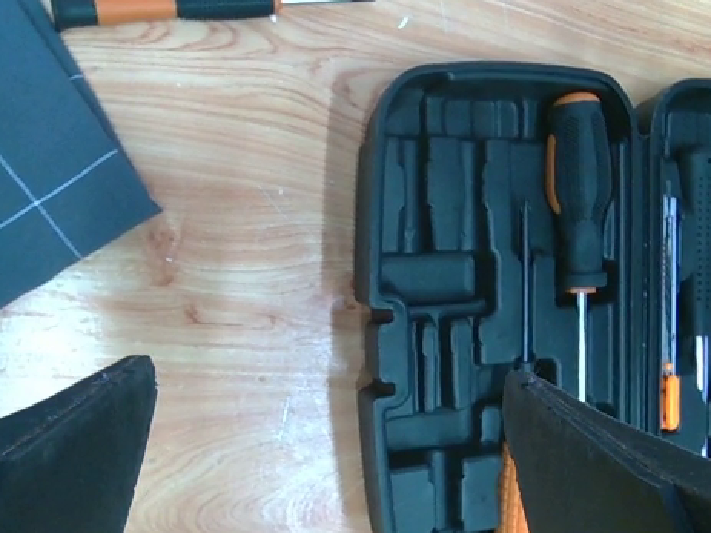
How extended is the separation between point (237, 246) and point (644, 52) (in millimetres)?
255

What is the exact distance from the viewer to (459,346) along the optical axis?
0.929 feet

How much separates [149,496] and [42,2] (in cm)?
21.5

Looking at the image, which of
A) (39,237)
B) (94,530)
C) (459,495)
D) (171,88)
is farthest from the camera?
(459,495)

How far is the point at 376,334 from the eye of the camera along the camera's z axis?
0.260 meters

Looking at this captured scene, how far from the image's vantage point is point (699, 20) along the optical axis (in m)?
0.364

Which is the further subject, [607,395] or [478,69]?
[607,395]

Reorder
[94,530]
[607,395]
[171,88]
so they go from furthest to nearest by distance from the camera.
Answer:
[607,395], [171,88], [94,530]

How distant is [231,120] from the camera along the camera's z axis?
0.271 metres

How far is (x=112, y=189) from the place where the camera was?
0.241m

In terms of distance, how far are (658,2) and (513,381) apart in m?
0.306

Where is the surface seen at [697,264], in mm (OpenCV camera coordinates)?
(189, -1, 339)

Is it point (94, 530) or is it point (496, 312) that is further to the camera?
point (496, 312)

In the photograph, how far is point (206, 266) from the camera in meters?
0.268

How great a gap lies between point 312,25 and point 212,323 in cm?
14.5

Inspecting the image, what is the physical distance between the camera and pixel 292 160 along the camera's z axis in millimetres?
281

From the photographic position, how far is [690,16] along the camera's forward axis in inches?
14.24

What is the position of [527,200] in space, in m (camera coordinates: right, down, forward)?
(0.085, -0.032, 0.303)

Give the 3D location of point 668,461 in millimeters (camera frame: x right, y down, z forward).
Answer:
(46, 29, 87)

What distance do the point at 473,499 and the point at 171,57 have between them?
24.8 cm

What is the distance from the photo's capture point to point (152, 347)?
260mm

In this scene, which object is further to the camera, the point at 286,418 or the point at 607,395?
the point at 607,395

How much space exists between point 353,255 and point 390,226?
0.028 metres
